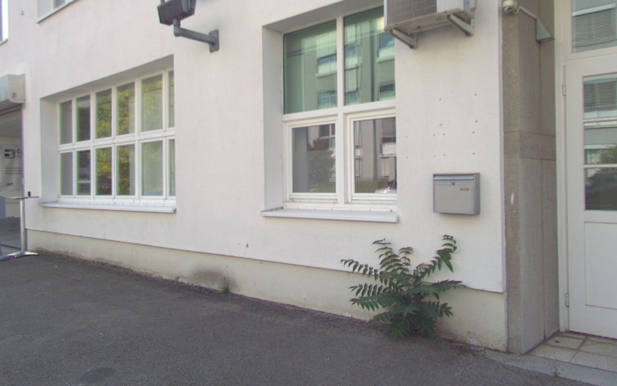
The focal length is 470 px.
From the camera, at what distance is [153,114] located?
8.07 m

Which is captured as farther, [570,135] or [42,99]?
[42,99]

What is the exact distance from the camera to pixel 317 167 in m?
5.40

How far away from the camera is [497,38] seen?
12.0 ft

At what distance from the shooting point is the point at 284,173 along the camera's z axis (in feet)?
18.5

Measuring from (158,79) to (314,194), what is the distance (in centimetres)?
406

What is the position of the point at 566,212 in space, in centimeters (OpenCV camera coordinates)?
(227, 17, 417)

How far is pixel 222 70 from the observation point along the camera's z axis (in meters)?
5.82

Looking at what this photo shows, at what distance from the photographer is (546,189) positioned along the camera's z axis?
3.88m

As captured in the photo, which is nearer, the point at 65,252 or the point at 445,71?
the point at 445,71

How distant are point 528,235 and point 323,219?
1.93 metres

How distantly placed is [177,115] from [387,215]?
11.1ft

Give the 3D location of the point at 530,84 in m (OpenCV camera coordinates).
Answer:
(1.77, -0.84, 3.73)

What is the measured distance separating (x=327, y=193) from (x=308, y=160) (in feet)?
2.55

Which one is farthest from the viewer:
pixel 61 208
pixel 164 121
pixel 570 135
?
pixel 61 208

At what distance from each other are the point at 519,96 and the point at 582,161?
95 cm

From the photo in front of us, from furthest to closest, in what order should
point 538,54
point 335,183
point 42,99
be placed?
point 42,99, point 335,183, point 538,54

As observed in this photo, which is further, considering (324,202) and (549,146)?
(324,202)

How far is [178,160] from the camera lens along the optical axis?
25.1 feet

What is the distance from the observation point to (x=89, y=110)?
10.4 metres

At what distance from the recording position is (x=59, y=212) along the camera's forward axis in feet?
29.6

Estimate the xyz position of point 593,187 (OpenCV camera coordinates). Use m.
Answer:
(2.43, -0.05, 4.03)

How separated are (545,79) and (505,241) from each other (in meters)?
1.42
